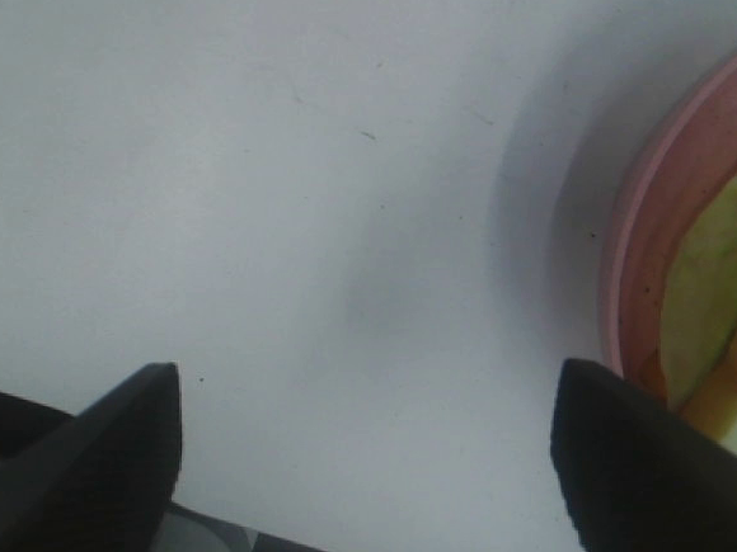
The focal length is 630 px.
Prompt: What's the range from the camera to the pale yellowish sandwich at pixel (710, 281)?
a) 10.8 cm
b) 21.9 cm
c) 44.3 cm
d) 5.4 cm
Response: b) 21.9 cm

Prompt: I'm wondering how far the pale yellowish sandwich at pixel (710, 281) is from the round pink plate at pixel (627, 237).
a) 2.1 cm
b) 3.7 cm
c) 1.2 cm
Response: b) 3.7 cm

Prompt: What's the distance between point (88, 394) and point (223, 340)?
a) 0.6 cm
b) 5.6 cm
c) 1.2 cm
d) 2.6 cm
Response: b) 5.6 cm

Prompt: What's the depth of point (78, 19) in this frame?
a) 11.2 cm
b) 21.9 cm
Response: b) 21.9 cm

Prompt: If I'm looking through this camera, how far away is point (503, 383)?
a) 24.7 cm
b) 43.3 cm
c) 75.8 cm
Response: a) 24.7 cm

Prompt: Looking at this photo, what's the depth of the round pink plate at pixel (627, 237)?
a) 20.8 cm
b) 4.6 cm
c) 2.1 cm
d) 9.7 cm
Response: a) 20.8 cm

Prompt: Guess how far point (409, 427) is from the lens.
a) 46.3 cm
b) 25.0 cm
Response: b) 25.0 cm

